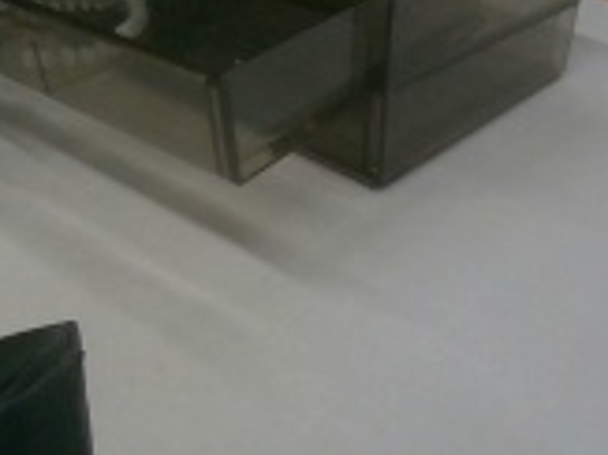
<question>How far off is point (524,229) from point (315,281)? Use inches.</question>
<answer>approx 2.8 in</answer>
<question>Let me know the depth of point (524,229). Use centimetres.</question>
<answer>The depth is 25.5 cm.</answer>
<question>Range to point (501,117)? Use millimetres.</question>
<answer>The depth is 318 mm.</answer>
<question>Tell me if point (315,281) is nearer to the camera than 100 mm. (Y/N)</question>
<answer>N.</answer>
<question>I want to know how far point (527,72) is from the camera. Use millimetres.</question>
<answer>Around 320 mm.</answer>
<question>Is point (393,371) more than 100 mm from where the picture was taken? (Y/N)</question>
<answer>Y.</answer>
